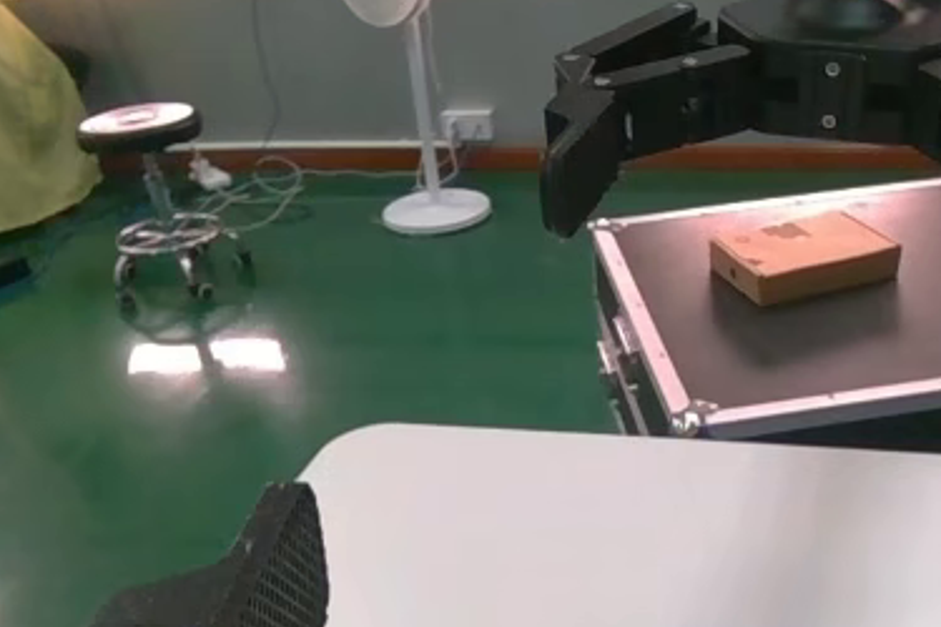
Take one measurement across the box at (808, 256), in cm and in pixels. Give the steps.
True size ≈ 26.2 cm
Edge pixels: (715, 275), (889, 240)
Apparent size = √((889 - 715)² + (275 - 240)²) = 177 px
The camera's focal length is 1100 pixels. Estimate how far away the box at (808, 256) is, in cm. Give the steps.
Distance from the camera = focal length × true size / apparent size = 1100 × 26.2 / 177 = 162.8 cm
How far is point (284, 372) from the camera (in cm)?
256.6
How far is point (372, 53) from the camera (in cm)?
359.8
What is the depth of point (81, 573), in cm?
194.4
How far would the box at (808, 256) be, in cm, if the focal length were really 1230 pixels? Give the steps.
Distance from the camera = focal length × true size / apparent size = 1230 × 26.2 / 177 = 182.1 cm
